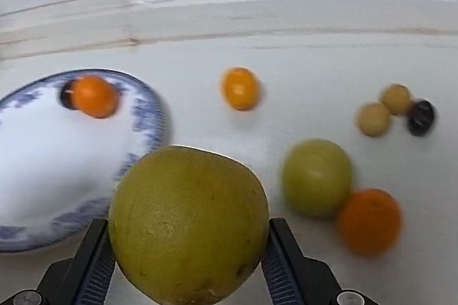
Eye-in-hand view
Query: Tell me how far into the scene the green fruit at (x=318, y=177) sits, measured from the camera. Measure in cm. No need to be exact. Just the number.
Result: 21
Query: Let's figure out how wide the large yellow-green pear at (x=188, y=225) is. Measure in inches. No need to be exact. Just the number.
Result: 2
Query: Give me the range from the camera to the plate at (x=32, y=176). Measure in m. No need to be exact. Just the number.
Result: 0.30
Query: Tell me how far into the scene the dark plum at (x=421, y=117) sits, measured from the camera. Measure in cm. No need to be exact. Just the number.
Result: 25
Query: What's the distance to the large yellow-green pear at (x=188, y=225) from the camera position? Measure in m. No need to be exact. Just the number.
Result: 0.09
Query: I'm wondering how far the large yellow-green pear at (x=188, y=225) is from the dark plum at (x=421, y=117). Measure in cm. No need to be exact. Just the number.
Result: 24
